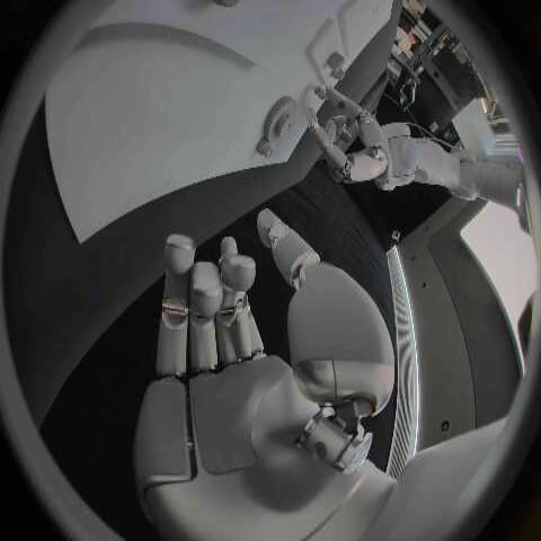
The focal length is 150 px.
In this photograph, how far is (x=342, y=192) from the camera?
84.43 inches

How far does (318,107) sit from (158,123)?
29.9 cm

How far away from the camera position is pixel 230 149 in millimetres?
154

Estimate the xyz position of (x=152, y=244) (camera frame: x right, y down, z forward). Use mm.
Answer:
(-148, -27, 165)

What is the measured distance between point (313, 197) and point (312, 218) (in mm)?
288

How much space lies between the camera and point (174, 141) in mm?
92

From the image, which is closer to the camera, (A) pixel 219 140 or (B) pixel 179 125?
(B) pixel 179 125

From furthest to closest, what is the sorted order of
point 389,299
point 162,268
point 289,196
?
1. point 389,299
2. point 289,196
3. point 162,268

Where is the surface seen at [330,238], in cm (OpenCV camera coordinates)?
(71.2, -28.1, 158.1)

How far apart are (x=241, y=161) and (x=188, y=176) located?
0.084m

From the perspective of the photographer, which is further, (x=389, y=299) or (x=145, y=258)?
(x=389, y=299)

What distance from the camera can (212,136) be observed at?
120 mm

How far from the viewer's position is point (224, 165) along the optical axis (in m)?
0.167

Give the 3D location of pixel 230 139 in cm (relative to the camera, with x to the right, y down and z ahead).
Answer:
(-3.9, -11.5, 14.1)

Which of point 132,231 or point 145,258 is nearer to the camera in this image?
point 132,231

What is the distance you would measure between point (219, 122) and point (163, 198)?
89mm

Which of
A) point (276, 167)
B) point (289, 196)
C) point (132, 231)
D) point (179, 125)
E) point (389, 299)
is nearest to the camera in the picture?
point (179, 125)

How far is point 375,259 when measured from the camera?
79.92 inches

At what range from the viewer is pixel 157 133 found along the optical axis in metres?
0.075

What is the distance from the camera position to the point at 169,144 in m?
0.091

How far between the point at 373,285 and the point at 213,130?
2.251m

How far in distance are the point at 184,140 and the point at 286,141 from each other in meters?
0.214

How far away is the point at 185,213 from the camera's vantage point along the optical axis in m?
0.189
